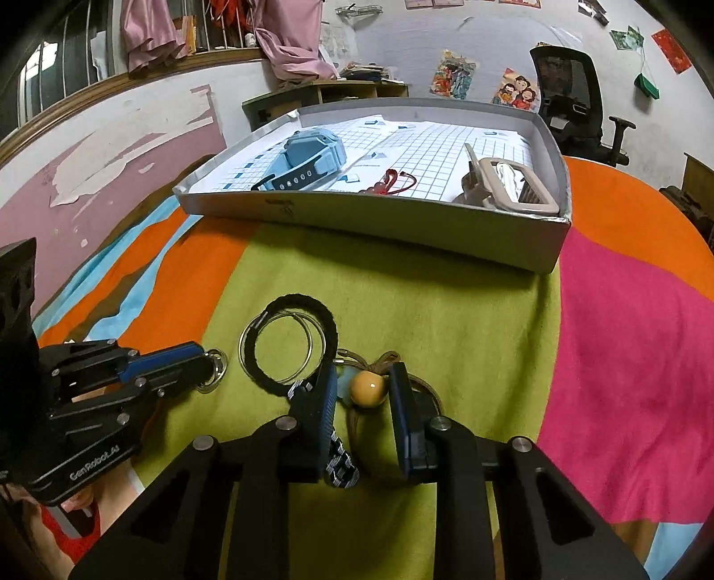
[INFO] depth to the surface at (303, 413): 82 mm
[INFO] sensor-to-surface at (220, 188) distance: 251 mm
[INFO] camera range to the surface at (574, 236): 137 mm
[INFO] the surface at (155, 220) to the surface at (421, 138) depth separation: 369 mm
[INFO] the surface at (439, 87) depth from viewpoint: 1411 mm
